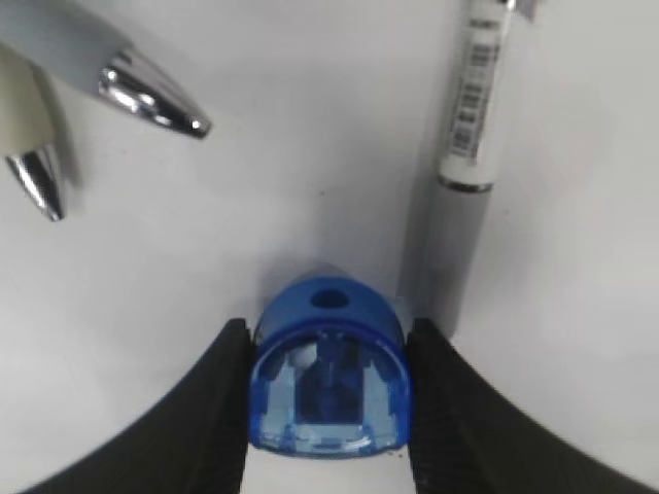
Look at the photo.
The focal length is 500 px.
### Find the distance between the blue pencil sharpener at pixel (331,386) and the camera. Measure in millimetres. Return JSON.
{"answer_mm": 103}

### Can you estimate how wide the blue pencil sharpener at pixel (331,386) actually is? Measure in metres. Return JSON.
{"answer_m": 0.031}

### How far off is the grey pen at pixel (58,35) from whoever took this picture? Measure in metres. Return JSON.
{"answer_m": 0.075}

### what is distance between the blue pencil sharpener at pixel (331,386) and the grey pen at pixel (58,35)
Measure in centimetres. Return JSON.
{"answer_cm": 7.8}

